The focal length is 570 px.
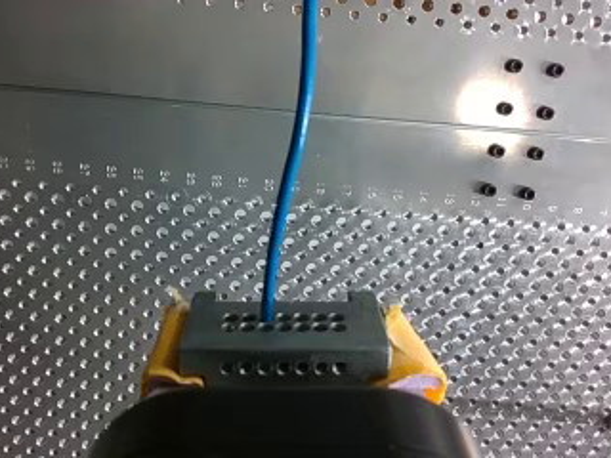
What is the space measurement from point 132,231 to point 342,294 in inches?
6.92

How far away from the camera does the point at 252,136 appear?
0.429m

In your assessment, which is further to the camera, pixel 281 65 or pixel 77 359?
pixel 77 359

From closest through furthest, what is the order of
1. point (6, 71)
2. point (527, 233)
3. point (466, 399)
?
point (6, 71)
point (527, 233)
point (466, 399)

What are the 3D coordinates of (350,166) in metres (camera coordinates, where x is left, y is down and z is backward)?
(-0.034, -0.047, -0.440)

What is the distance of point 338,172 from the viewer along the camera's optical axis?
441mm

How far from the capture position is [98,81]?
1.350ft

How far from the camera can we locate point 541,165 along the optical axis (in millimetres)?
448

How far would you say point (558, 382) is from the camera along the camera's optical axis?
50.4 cm

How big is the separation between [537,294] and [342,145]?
0.666 feet

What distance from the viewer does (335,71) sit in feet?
1.378

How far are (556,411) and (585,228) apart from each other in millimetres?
166

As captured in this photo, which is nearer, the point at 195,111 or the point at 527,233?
the point at 195,111

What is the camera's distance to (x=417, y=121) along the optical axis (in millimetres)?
434

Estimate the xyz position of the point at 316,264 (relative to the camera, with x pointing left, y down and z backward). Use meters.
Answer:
(-0.008, 0.028, -0.461)

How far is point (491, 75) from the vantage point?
1.404ft

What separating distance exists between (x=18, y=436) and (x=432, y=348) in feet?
1.211

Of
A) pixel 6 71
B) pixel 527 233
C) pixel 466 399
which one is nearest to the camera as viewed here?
pixel 6 71

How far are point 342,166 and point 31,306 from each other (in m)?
0.274

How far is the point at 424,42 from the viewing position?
16.47 inches

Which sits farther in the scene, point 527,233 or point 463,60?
point 527,233

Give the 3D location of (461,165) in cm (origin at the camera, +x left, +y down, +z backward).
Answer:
(-11.7, -4.8, -44.5)

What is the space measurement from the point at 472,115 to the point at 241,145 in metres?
0.172
